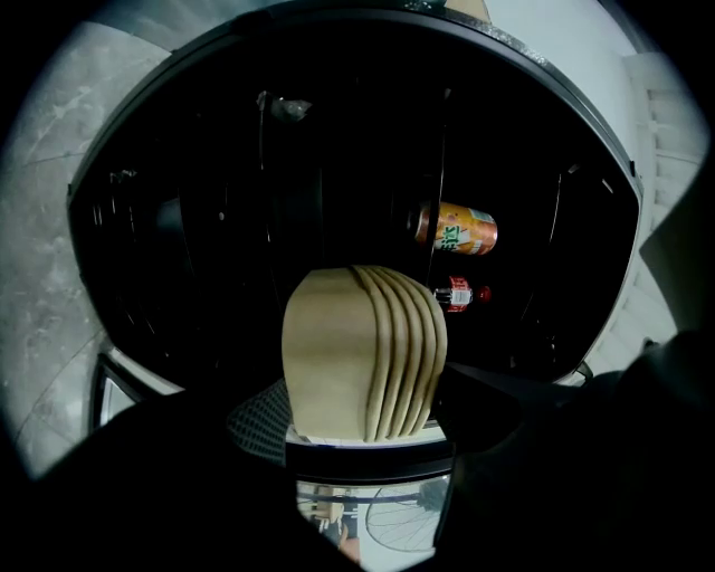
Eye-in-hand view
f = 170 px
Quick sanity check: the beige ribbed container at (363, 351) more than 20 centimetres out from the camera? Reply YES or NO.
NO.

How far away from the viewer does point (307, 314) sit? Measure in cm.
6.8

Guess how far point (382, 306) is from the lens. Measure in cm.
6.8

I want to know how far point (305, 366) is from the camera. Measure in cm.
6.2

Could you estimate how far point (388, 305) is from the camera? Measure in cm.
7.1

Need depth of point (312, 340) from the camera. Measure in cm.
6.4

Tell me if point (410, 417) is beyond 3.6 centimetres from the camera. Reply YES or NO.
YES.

